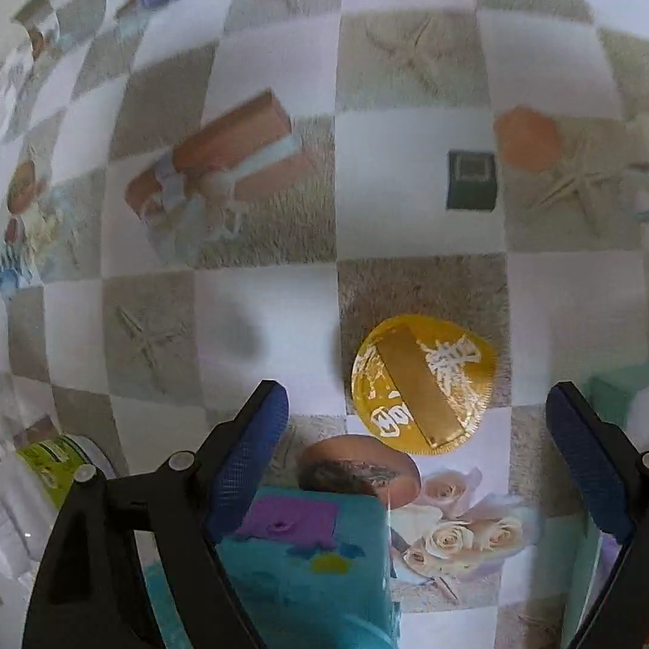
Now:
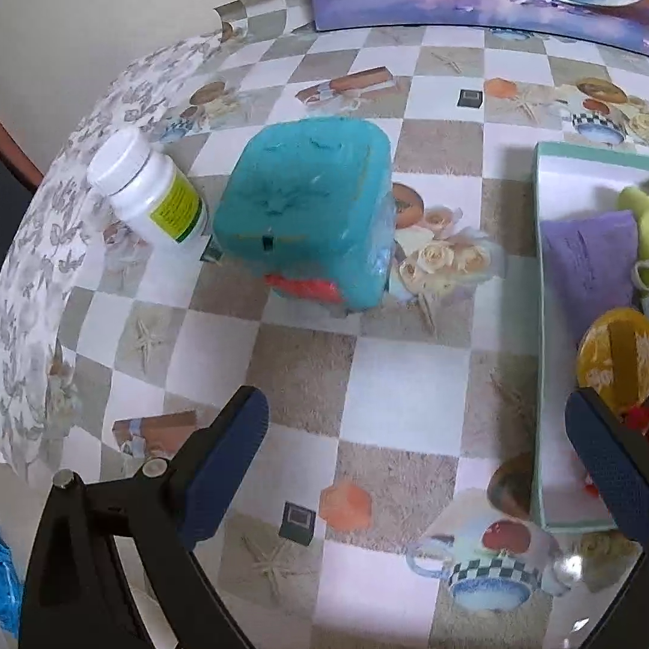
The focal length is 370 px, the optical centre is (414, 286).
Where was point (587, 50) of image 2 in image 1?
out of view
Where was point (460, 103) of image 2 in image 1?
[451, 198]
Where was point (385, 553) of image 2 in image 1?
out of view
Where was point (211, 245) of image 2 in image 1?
hidden
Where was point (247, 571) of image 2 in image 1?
out of view
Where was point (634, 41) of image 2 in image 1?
out of view
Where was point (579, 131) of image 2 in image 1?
out of view
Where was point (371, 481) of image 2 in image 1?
out of view
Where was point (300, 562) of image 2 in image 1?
out of view
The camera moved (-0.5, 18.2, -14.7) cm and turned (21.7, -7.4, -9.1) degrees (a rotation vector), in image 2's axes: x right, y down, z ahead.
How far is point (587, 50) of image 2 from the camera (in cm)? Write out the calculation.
Same point in image 1: out of view, so can't triangulate
Depth ≈ 32.1 cm
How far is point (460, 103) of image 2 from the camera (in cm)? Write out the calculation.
Same point in image 1: (451, 198)
Lens distortion: too large to triangulate
Depth ≈ 28.9 cm
